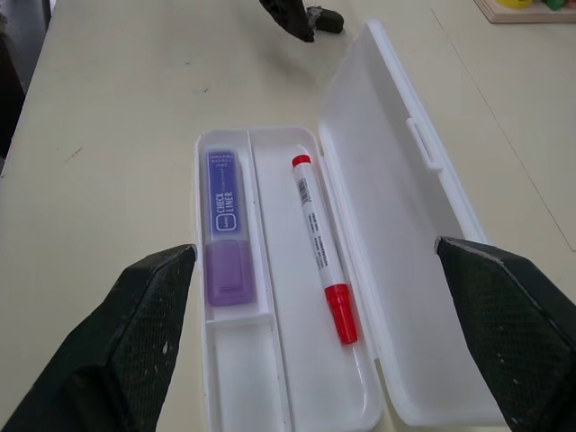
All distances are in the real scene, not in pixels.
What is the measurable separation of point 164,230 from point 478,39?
0.392m

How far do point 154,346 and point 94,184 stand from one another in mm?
212

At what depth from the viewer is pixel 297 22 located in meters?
0.296

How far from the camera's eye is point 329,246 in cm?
22.9

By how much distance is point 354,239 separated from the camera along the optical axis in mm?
230

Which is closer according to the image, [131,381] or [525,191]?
[131,381]

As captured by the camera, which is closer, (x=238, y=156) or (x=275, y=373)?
(x=275, y=373)

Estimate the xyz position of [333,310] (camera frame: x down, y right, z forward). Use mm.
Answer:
(56, 30, 210)

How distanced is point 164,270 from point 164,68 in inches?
11.32

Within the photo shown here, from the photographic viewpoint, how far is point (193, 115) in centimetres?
28.8

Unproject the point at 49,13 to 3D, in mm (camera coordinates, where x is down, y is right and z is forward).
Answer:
(-205, -234, 351)

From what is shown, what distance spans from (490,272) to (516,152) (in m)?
0.290

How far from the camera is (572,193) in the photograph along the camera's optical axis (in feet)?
0.960

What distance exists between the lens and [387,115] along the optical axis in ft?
0.608

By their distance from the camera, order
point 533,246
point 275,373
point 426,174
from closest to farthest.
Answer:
point 426,174 → point 275,373 → point 533,246

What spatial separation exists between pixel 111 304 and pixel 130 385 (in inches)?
0.60

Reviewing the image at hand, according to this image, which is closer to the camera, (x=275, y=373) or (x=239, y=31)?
(x=275, y=373)

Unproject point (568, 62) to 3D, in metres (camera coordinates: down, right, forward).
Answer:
(-0.171, 0.315, 0.384)

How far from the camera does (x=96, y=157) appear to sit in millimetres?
260

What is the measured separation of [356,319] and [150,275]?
15.8cm

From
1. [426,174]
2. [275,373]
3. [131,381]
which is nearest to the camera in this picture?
[131,381]

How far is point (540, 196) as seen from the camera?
0.286 m

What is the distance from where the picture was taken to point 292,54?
0.339 metres
